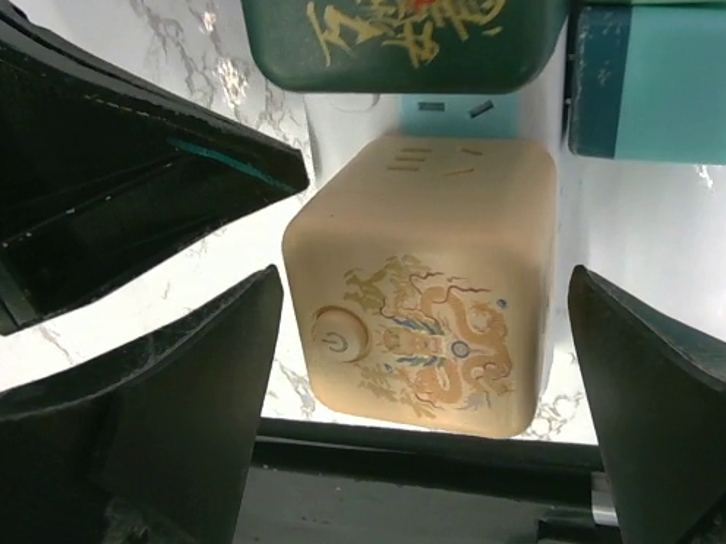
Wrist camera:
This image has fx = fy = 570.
**Question:** A scanner reads this picture one horizontal line at a time, beginning with the top line. Which of the beige cube plug or the teal block seen at (x=668, y=78) does it reach first?
a. the beige cube plug
b. the teal block
**Answer:** b. the teal block

**Question:** After rotating the image 180 degrees, would the beige cube plug be shown lower than the teal block seen at (x=668, y=78)?
a. yes
b. no
**Answer:** b. no

**Question:** If the image were flipped so that left becomes right, which side of the beige cube plug would the teal block seen at (x=668, y=78) be on, right or left?
a. right
b. left
**Answer:** b. left

**Question:** Which direction word would guide someone correctly about where the beige cube plug is relative to the teal block seen at (x=668, y=78), right or left?
a. right
b. left
**Answer:** b. left

